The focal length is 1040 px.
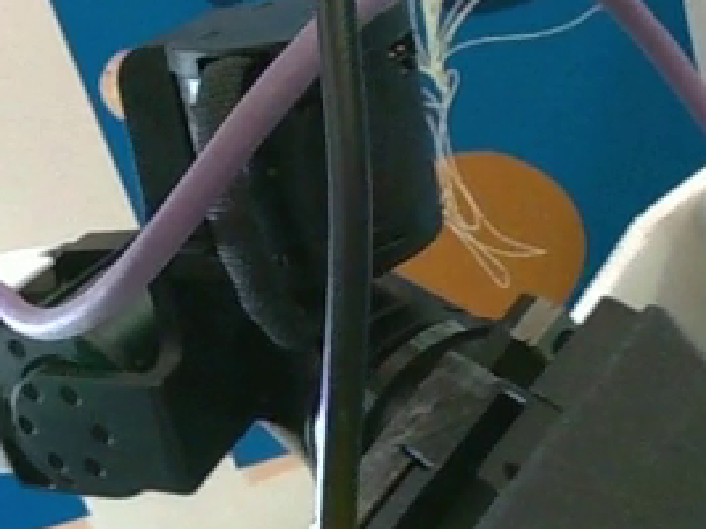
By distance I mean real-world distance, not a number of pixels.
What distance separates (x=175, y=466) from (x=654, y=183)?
578 mm

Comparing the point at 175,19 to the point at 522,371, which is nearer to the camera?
the point at 522,371

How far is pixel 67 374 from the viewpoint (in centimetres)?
26.6

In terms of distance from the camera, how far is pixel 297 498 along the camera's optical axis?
2.704 feet

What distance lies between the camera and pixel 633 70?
2.424 feet

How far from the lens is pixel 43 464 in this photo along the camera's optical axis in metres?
0.285

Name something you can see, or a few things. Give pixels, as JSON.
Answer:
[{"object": "dark cable", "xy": [331, 162]}]

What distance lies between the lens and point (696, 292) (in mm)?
206

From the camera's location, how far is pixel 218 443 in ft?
0.893

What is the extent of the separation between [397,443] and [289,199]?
0.061 metres

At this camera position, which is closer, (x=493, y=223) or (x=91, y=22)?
(x=91, y=22)

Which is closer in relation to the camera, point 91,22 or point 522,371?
point 522,371

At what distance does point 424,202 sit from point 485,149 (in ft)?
1.692

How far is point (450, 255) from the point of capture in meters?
0.772

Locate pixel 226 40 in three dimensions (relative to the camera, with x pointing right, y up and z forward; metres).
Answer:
(-0.028, 0.049, 0.228)

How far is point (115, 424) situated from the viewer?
264mm

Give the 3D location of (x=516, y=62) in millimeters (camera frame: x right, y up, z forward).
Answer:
(114, 141, 730)

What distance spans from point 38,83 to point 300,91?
1.769 feet
